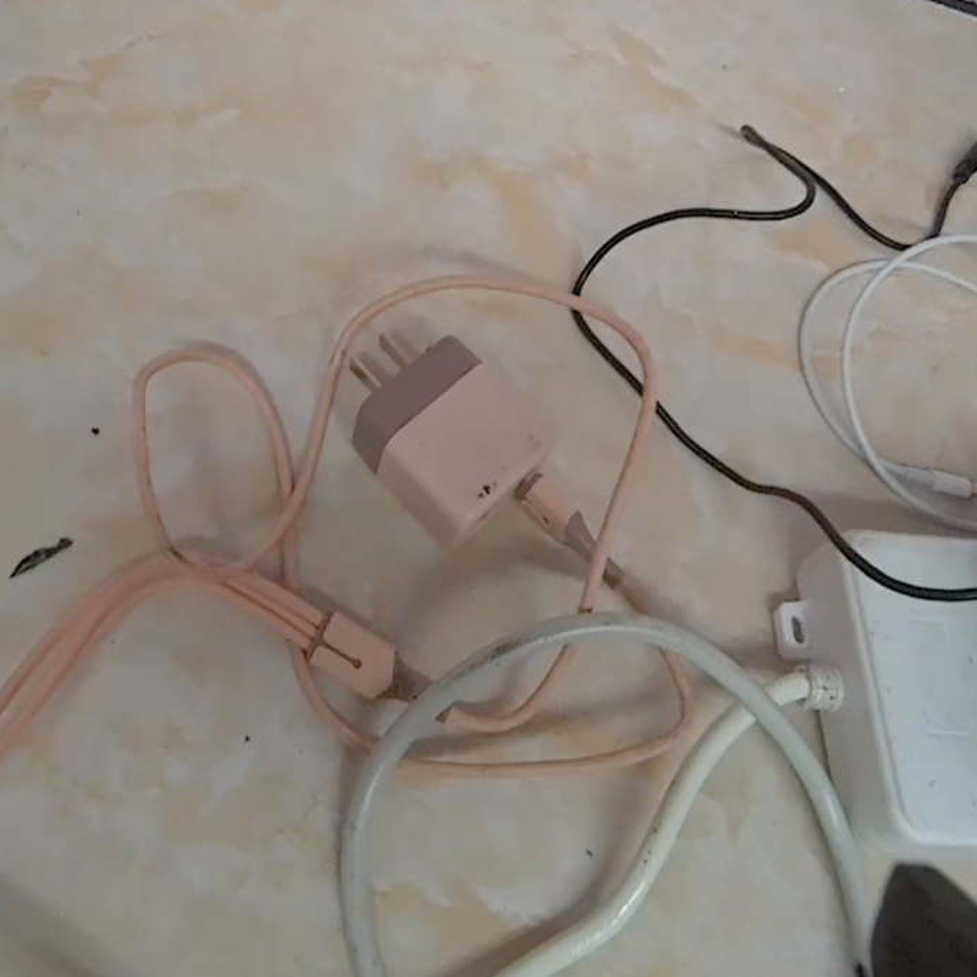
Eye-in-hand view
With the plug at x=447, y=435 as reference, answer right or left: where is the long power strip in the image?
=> right
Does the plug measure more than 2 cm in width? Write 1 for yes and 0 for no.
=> 1
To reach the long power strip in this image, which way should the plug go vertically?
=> down
